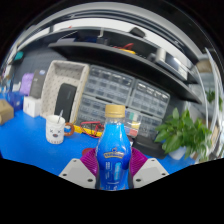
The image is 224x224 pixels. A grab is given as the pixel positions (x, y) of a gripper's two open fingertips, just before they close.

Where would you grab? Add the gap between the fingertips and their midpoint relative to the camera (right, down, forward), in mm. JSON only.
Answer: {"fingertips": [[45, 121], [65, 124]], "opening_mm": 90, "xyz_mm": [-220, 44, 281]}

